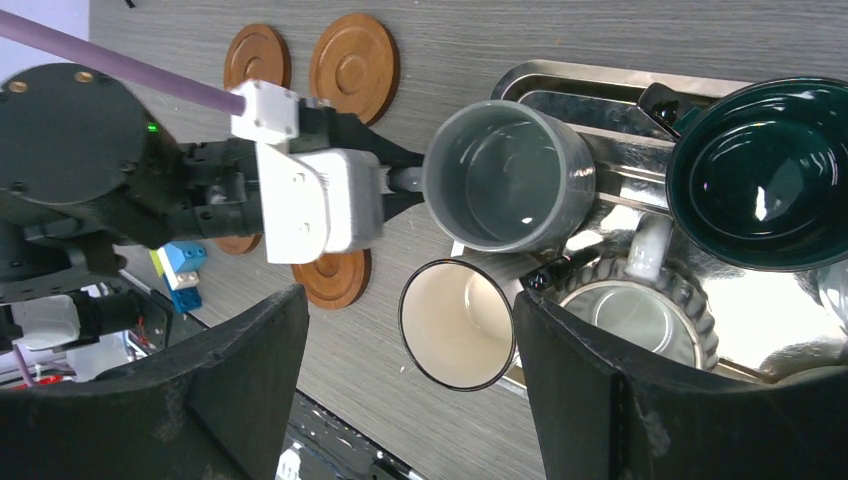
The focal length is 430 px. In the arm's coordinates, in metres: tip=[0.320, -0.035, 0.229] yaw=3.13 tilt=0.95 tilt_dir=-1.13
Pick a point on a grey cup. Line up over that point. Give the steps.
Grey cup: at (507, 175)
Going straight down, the gripper lands at: (552, 256)
Gap right in the picture ≈ -0.027 m
Gap up in the picture ≈ 0.058 m
Picture right, in the arm's axes = (cos(yaw), sin(yaw)) = (cos(3.13), sin(3.13)) = (-1.000, 0.012)
Picture up, in the arm's axes = (-sin(yaw), cos(yaw)) = (-0.012, -1.000)
Move = gap right × picture right + gap up × picture up = -0.027 × (-1.000, 0.012) + 0.058 × (-0.012, -1.000) = (0.026, -0.058) m
New position = tip + move = (0.320, -0.035) + (0.026, -0.058) = (0.346, -0.093) m
Length of the move = √(0.026² + (-0.058)²) = 0.064 m
Lined up to begin with (within 0.02 m)? 0.064 ≥ 0.02, so no
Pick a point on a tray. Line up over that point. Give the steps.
Tray: at (781, 335)
Going straight down, the gripper lands at: (552, 256)
Gap right in the picture ≈ 0.138 m
Gap up in the picture ≈ -0.045 m
Picture right, in the arm's axes = (cos(yaw), sin(yaw)) = (cos(3.13), sin(3.13)) = (-1.000, 0.012)
Picture up, in the arm's axes = (-sin(yaw), cos(yaw)) = (-0.012, -1.000)
Move = gap right × picture right + gap up × picture up = 0.138 × (-1.000, 0.012) + (-0.045) × (-0.012, -1.000) = (-0.137, 0.047) m
New position = tip + move = (0.320, -0.035) + (-0.137, 0.047) = (0.183, 0.012) m
Length of the move = √((-0.137)² + 0.047²) = 0.145 m
Lined up to begin with (within 0.02 m)? 0.145 ≥ 0.02, so no
